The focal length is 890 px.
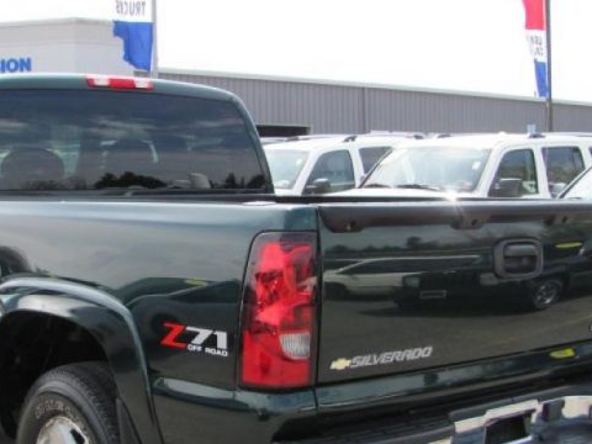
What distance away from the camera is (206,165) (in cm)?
481

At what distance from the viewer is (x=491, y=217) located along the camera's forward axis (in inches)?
121

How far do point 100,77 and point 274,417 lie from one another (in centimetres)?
262

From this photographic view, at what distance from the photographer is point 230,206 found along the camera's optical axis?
277 centimetres

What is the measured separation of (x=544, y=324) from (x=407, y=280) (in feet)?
2.44

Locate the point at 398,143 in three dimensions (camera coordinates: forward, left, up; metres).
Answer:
(12.23, -1.38, 1.05)

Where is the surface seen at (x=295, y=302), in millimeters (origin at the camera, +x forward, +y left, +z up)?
(2585, 2, -234)

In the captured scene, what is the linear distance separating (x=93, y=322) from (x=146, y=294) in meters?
0.27

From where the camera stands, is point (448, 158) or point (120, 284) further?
point (448, 158)

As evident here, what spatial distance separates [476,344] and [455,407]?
0.74ft

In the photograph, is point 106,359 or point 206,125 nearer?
point 106,359

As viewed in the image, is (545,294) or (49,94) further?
(49,94)

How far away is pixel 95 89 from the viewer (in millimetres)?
4522

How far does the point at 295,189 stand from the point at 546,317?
26.6 feet

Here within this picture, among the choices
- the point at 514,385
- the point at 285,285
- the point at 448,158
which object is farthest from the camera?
the point at 448,158

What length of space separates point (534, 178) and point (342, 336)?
7990mm

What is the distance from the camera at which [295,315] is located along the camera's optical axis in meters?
2.59

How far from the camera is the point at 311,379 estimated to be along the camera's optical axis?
2630 mm

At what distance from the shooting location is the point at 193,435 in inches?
108

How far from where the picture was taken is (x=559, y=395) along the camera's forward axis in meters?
3.26

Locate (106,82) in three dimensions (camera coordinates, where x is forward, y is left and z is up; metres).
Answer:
(4.59, 0.98, 0.72)

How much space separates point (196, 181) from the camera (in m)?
4.73

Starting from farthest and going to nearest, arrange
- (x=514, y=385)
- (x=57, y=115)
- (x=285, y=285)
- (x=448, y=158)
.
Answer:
1. (x=448, y=158)
2. (x=57, y=115)
3. (x=514, y=385)
4. (x=285, y=285)
